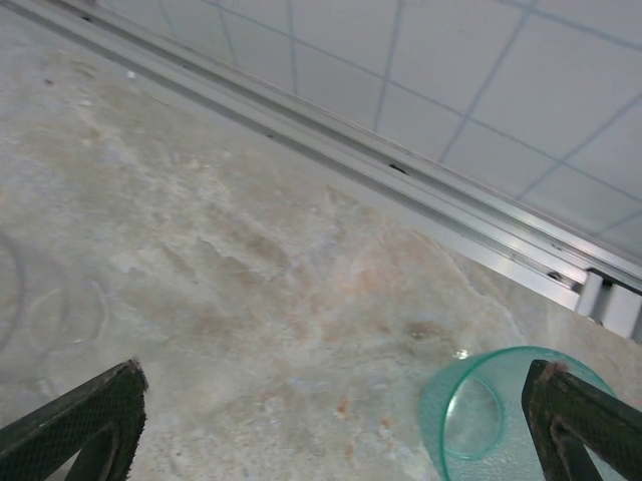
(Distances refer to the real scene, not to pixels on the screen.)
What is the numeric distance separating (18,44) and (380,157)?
1.052 ft

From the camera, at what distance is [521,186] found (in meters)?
0.303

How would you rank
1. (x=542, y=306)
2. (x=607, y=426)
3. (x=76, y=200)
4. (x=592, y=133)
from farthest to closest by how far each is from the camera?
(x=76, y=200) → (x=542, y=306) → (x=592, y=133) → (x=607, y=426)

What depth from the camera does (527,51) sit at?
207mm

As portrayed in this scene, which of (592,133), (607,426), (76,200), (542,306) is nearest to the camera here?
(607,426)

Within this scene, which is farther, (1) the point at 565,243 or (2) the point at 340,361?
(1) the point at 565,243

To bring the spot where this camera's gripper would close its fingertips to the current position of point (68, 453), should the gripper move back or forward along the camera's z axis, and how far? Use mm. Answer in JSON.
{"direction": "back", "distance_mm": 26}

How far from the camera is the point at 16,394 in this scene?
25.1 centimetres

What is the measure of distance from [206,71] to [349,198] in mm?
186

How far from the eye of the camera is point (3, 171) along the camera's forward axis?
0.295 m

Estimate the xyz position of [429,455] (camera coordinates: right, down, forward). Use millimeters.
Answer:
(64, 130, 236)

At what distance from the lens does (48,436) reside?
0.212 ft

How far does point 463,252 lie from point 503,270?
0.096 feet

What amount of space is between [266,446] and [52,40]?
36.7 centimetres

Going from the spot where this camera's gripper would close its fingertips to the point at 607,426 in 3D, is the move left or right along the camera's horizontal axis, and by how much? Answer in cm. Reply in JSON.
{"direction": "right", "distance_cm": 4.7}

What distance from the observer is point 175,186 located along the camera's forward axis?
0.948ft

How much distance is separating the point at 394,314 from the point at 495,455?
10.3 cm

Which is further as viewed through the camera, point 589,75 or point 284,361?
point 284,361

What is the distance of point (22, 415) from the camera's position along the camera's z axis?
0.247 metres

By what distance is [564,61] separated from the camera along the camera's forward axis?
7.91 inches

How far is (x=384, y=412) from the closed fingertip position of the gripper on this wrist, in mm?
170

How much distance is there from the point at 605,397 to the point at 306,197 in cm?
23.1

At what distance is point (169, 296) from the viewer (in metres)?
0.267

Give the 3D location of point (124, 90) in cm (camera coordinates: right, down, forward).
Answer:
(-16.1, -12.1, 31.3)

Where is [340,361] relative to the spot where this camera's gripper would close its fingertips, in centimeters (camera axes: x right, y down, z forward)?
(0.8, 4.3, 15.9)

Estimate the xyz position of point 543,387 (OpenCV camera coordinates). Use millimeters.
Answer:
(48, 32, 86)

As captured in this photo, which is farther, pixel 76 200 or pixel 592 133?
pixel 76 200
